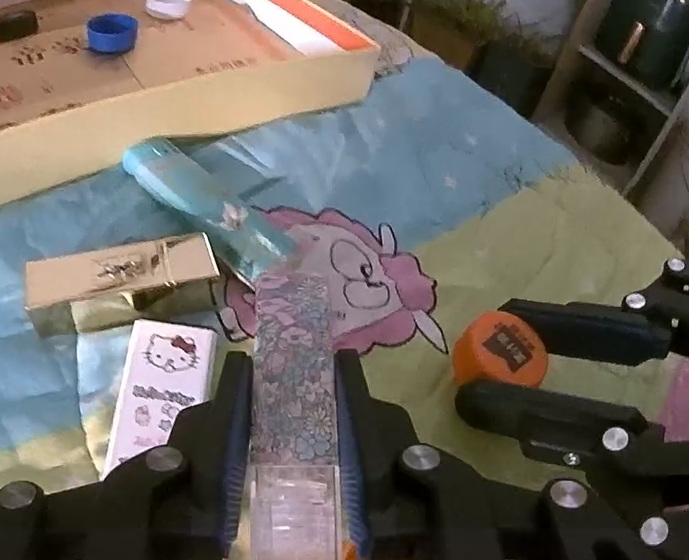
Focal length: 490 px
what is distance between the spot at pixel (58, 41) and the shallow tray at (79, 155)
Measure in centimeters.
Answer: 12.4 centimeters
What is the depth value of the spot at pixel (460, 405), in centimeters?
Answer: 13.7 centimeters
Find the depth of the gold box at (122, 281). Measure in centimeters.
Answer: 13.1 centimeters
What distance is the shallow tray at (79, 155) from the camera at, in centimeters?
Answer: 16.1 centimeters
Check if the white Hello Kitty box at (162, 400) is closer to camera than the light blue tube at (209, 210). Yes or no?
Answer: Yes
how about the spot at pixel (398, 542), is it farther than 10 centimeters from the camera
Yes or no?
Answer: No
